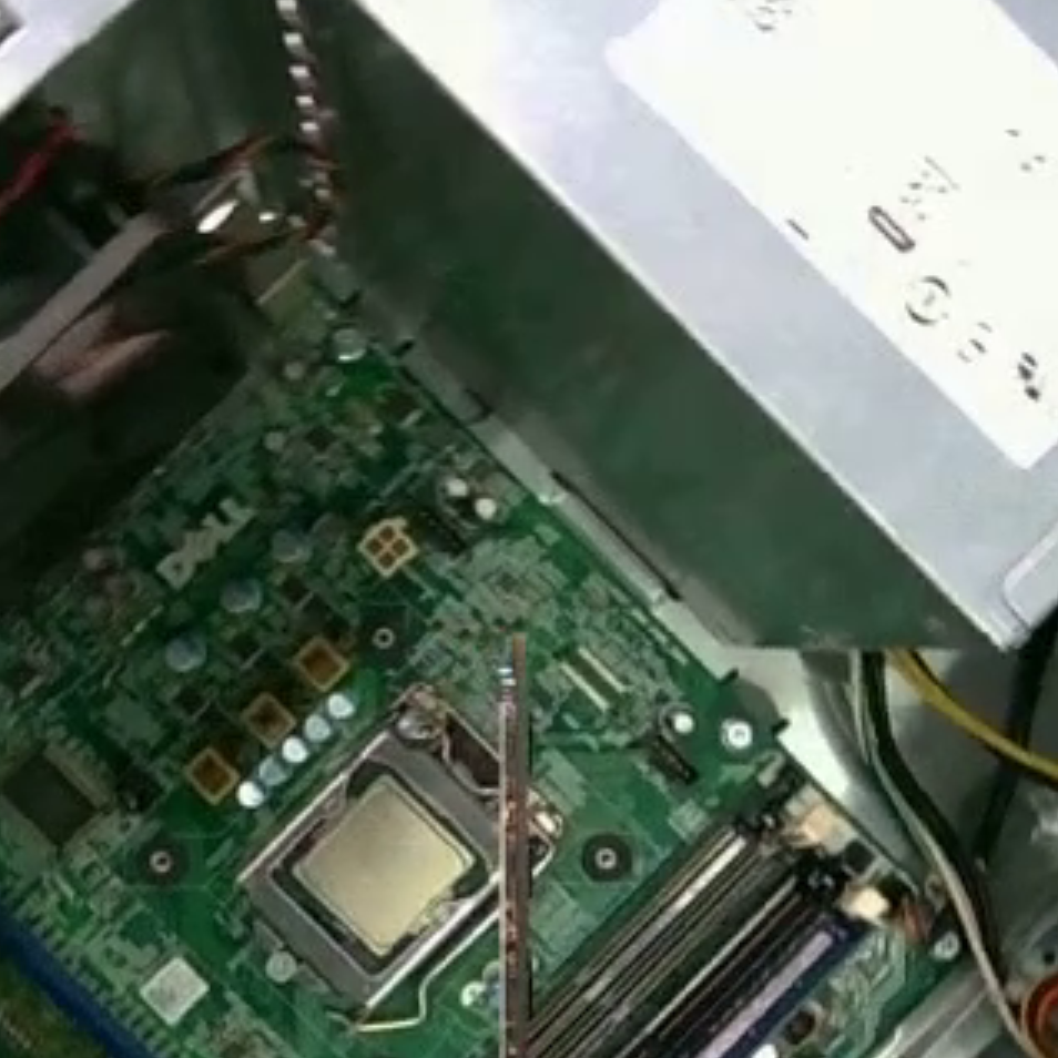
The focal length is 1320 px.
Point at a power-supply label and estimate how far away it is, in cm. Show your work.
Pixel: (850, 81)
Edge pixels: (814, 264), (1036, 43)
Size in pixels = √((1036 - 814)² + (264 - 43)²) = 313 px
Real size ≈ 4.3 cm
Distance from the camera = focal length · real size / size in pixels = 1320 · 4.3 / 313 = 18.1 cm
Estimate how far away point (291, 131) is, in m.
0.240
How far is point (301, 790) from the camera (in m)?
0.316
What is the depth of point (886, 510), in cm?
17.7
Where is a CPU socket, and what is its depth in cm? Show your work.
Pixel: (374, 883)
Edge pixels: (328, 790), (475, 929)
Size in pixels = √((475 - 328)² + (929 - 790)²) = 202 px
Real size ≈ 4.8 cm
Distance from the camera = focal length · real size / size in pixels = 1320 · 4.8 / 202 = 31.4 cm
